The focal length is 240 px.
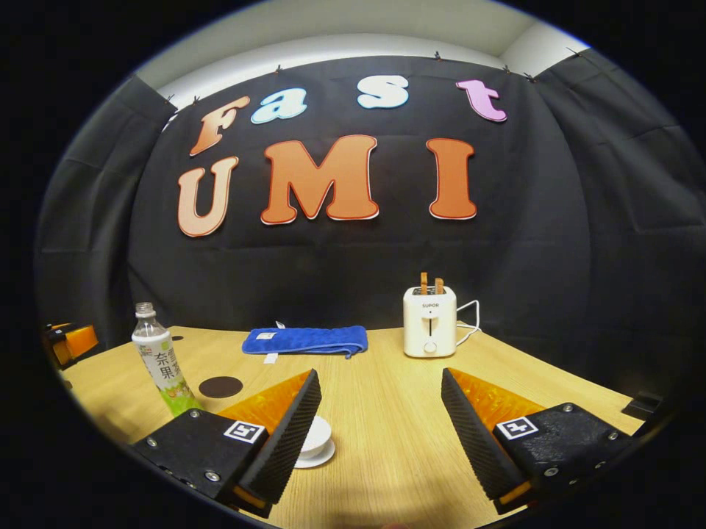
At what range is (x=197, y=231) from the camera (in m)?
0.730

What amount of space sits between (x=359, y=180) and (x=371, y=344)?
1.942 ft

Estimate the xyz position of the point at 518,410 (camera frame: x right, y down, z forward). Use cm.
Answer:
(7.1, 7.4, 6.4)

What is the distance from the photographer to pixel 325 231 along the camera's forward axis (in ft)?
2.500

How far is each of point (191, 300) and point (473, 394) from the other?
0.944 m

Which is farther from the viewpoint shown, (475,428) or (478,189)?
(478,189)

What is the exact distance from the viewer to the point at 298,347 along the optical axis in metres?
0.589

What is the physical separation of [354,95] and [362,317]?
3.235ft

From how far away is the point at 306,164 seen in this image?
2.378 ft

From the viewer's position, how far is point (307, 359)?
0.541 metres

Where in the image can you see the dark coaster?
[220, 386]

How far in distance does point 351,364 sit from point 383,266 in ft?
1.291

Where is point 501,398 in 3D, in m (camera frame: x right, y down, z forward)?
(0.070, 0.074, 0.079)

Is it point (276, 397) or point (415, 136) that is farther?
point (415, 136)

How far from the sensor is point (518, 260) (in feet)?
2.384

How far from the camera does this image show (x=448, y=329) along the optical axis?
1.657ft

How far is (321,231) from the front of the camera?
0.762 metres

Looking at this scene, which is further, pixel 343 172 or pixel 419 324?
pixel 343 172

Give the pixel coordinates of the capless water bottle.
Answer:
(157, 360)
